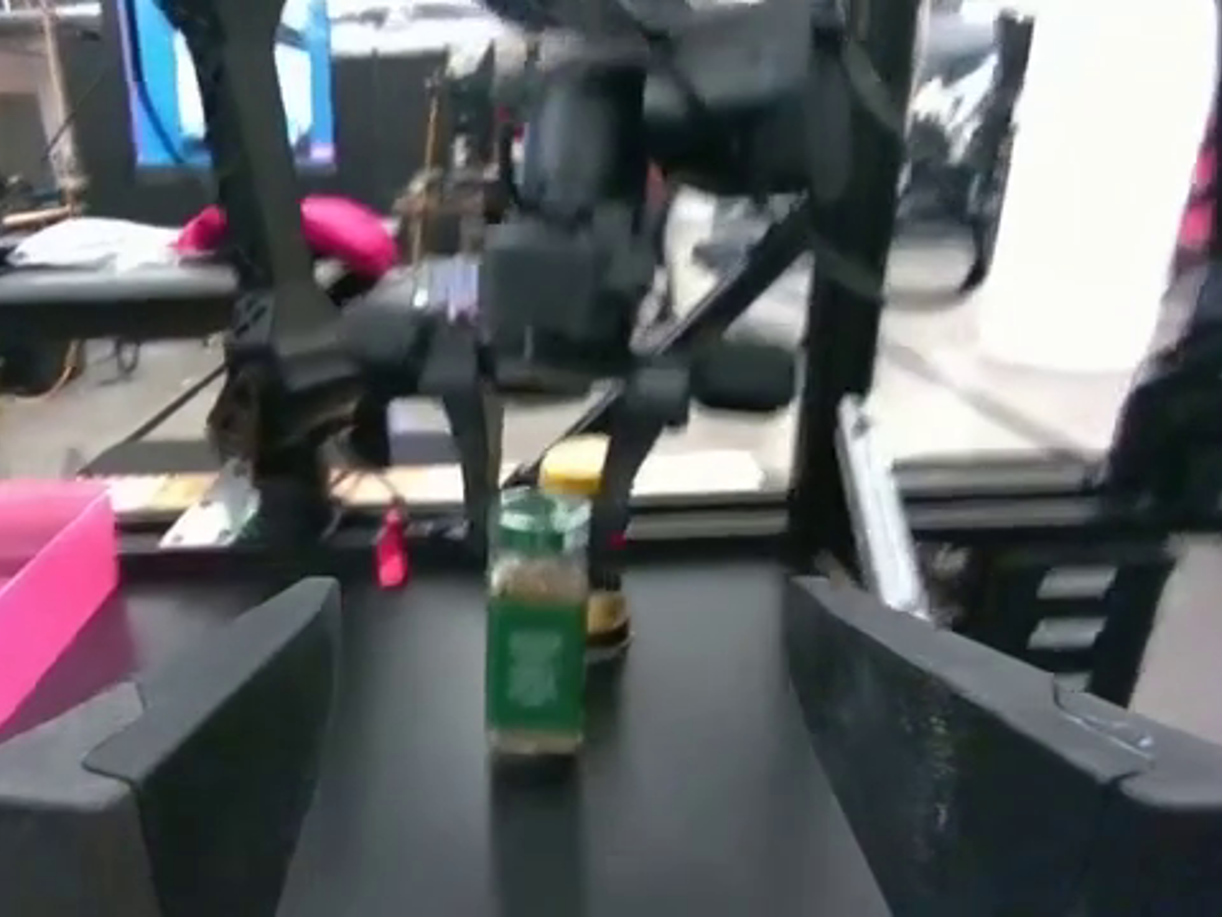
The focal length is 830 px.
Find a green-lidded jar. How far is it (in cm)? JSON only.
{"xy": [538, 559], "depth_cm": 33.1}
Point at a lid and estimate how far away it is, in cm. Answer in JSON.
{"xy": [571, 467], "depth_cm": 40.3}
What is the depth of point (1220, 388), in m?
0.501
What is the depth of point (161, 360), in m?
4.434
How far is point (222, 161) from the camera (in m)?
0.487
